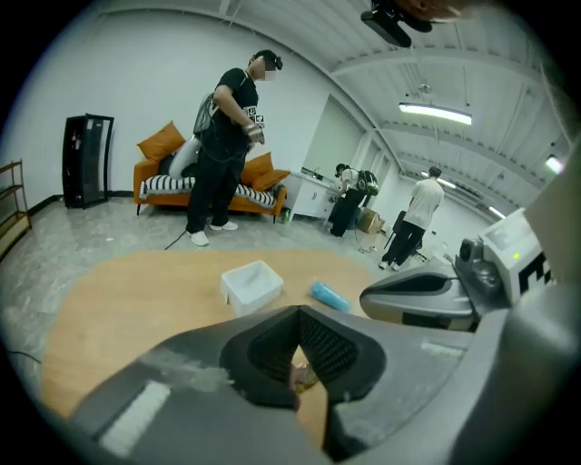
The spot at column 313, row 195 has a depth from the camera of 223 centimetres.
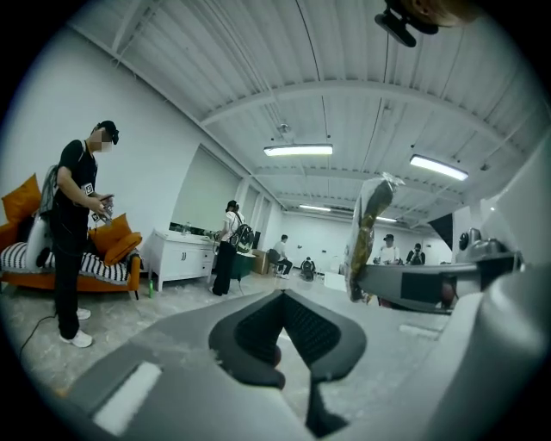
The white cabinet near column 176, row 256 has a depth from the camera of 151 centimetres.
